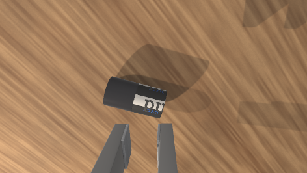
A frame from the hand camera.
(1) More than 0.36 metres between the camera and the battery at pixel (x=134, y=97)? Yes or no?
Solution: no
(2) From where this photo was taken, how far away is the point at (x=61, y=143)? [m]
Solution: 0.221 metres
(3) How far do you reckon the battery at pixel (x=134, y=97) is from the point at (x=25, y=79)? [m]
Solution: 0.109 metres
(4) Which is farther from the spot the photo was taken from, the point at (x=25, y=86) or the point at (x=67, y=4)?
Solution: the point at (x=25, y=86)
